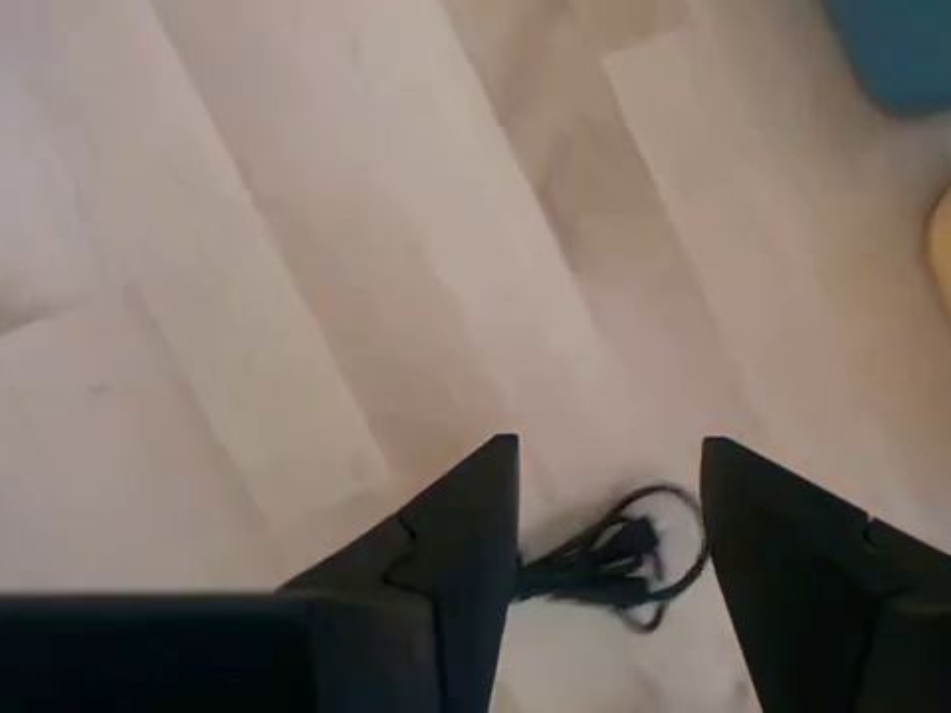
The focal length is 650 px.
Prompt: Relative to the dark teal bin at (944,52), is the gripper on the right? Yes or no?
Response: no

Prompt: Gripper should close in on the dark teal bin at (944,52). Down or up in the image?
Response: up

